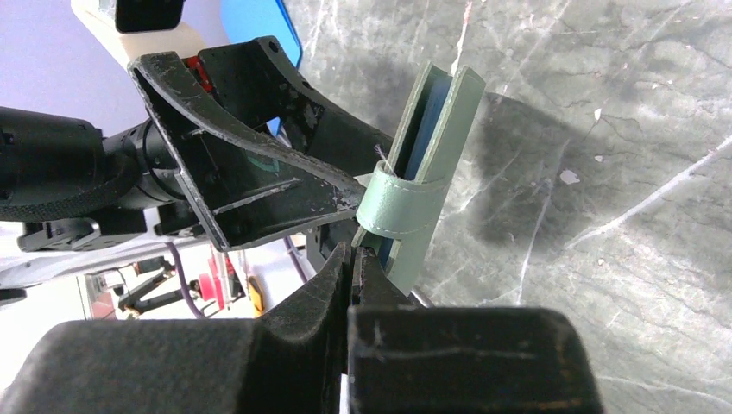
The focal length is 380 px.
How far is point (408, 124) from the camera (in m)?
0.13
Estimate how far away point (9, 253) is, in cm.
30.0
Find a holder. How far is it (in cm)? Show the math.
Pixel: (432, 147)
Edge pixels: (380, 160), (449, 185)
Apparent size = sqrt((449 - 380)^2 + (185 - 160)^2) = 73 px
Actual size ≈ 2.6 cm
Distance from the camera = focal length * actual size / apparent size = 380 * 2.6 / 73 = 13.5 cm
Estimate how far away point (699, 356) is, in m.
0.13
